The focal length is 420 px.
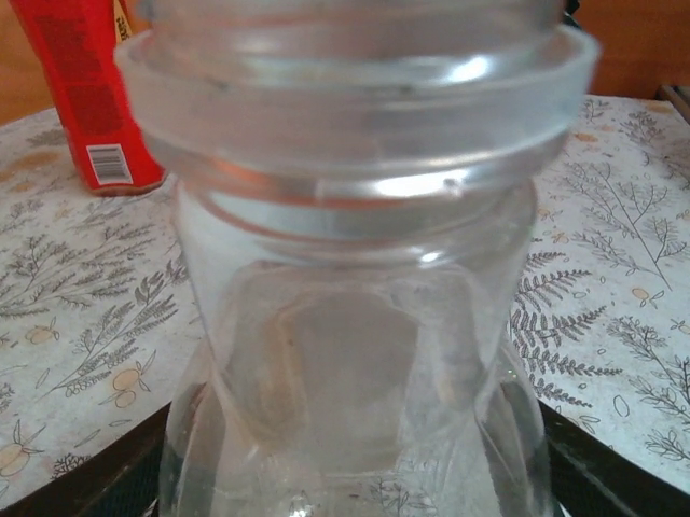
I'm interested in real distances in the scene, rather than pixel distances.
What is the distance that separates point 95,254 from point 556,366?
27.1cm

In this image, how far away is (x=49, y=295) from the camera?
0.23 m

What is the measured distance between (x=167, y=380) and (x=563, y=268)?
221 mm

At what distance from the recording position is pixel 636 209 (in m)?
0.30

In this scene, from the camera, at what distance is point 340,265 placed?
0.25 m

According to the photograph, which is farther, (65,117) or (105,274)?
(65,117)

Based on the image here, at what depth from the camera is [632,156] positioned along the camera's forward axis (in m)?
0.37

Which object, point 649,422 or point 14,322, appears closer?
point 649,422

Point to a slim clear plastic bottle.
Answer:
(357, 215)

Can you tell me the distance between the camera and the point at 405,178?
0.28 m

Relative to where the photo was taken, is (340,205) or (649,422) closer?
(649,422)

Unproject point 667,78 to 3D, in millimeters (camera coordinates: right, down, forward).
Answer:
(405, -226, 523)

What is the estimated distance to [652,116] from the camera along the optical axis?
447 millimetres

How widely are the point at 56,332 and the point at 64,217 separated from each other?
12.6 cm

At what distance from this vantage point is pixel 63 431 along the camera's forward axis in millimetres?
168

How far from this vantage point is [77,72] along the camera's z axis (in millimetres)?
271

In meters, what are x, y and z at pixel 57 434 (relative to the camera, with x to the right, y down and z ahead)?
(-0.116, 0.071, 0.168)
